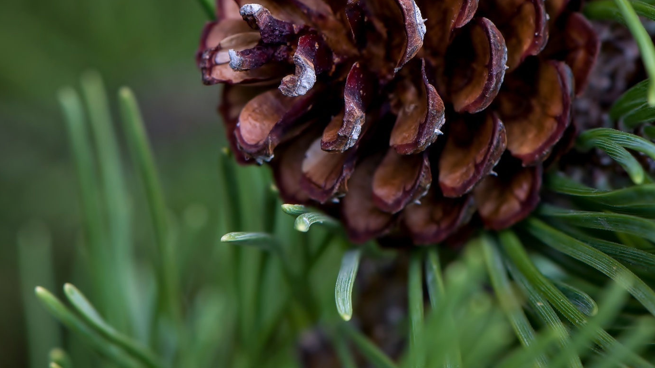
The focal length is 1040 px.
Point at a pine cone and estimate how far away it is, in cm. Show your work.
Location: (402, 59)
Endpoints: (197, 59), (592, 62)
Apparent size = sqrt((592 - 197)**2 + (62 - 59)**2) = 395 px
Actual size ~ 4.2 cm
Depth = focal length * actual size / apparent size = 1040 * 4.2 / 395 = 11.1 cm
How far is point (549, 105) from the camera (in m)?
0.109
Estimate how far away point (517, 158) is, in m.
0.110
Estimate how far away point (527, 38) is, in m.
0.107
